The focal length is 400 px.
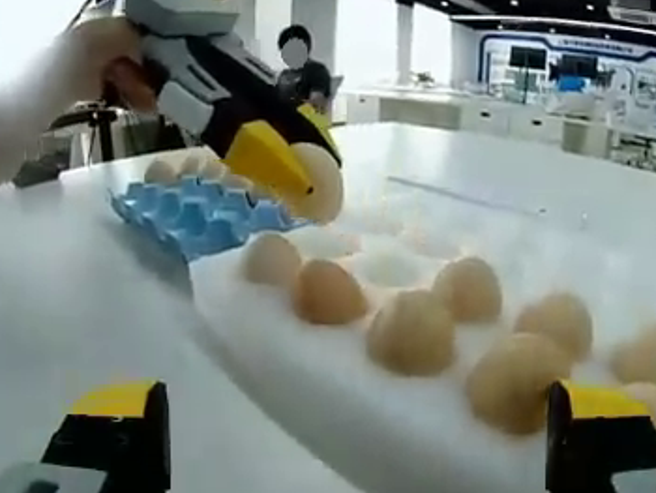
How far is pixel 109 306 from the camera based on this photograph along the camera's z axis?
0.844ft

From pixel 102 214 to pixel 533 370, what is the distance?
47.4 centimetres

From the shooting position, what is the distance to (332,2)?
4.362 metres

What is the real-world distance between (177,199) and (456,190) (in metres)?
0.366

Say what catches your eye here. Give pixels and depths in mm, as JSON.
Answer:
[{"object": "blue egg tray", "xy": [186, 214], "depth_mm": 337}, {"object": "white tray", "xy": [313, 388], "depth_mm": 169}, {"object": "white worktop", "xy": [68, 338], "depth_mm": 219}]

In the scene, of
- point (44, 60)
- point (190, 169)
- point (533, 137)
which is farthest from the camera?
point (533, 137)

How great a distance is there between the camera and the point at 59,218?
415 millimetres

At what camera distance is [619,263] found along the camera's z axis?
24.1 cm

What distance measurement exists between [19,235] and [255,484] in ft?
1.362

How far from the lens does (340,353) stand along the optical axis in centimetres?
17.5

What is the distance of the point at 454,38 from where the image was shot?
5.492 m

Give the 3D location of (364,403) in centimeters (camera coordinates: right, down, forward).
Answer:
(1.4, 6.4, 15.0)

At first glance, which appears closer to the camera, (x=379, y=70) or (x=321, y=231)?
(x=321, y=231)

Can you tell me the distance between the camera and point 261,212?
0.342 metres

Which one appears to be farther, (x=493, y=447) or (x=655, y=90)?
(x=655, y=90)

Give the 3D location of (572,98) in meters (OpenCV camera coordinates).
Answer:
(1.709, -1.007, 2.246)

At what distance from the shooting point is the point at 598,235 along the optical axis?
37.7cm

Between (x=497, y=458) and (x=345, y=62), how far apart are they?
585.3cm
